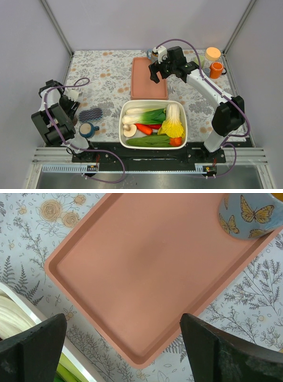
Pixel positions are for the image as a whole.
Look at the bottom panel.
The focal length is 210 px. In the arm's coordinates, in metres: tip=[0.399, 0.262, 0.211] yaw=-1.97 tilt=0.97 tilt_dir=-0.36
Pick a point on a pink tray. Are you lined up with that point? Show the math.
Pink tray: pixel (149, 271)
Going straight down, the gripper lands at: (131, 314)
Offset right in the picture ≈ 0.028 m
Offset up in the picture ≈ 0.069 m
Picture right, in the arm's axes = (cos(yaw), sin(yaw)) = (cos(-1.97), sin(-1.97)) = (-0.389, -0.921)
Picture up, in the arm's axes = (-sin(yaw), cos(yaw)) = (0.921, -0.389)
Move = offset right · picture right + offset up · picture up = 0.028 · (-0.389, -0.921) + 0.069 · (0.921, -0.389) = (0.053, -0.053) m
New position = tip + move = (0.399, 0.262) + (0.053, -0.053) = (0.452, 0.209) m
Distance to move = √(0.053² + (-0.053)²) = 0.075 m
Lined up (within 0.02 m)? 0.075 ≥ 0.02, so no
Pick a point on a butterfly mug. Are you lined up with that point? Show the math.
Butterfly mug: pixel (262, 205)
Going straight down, the gripper lands at: (131, 314)
Offset right in the picture ≈ 0.149 m
Offset up in the picture ≈ 0.120 m
Picture right, in the arm's axes = (cos(yaw), sin(yaw)) = (cos(-1.97), sin(-1.97)) = (-0.389, -0.921)
Picture up, in the arm's axes = (-sin(yaw), cos(yaw)) = (0.921, -0.389)
Move = offset right · picture right + offset up · picture up = 0.149 · (-0.389, -0.921) + 0.120 · (0.921, -0.389) = (0.053, -0.184) m
New position = tip + move = (0.399, 0.262) + (0.053, -0.184) = (0.452, 0.078) m
Distance to move = √(0.053² + (-0.184)²) = 0.191 m
Lined up (within 0.02 m)? 0.191 ≥ 0.02, so no
